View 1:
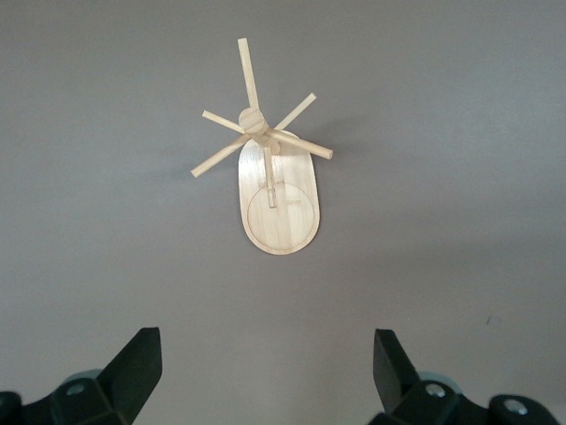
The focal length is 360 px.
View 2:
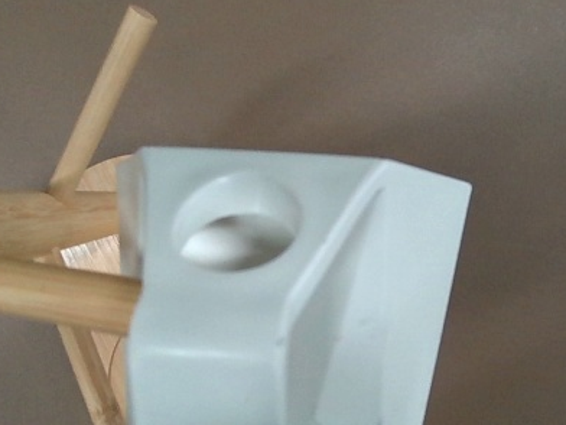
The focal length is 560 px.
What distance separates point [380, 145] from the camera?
36.9cm or so.
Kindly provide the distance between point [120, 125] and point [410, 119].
The distance is about 18.5cm.
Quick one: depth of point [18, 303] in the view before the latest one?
Estimated at 69.2cm.
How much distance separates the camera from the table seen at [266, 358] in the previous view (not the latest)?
Looks like 67.6cm.
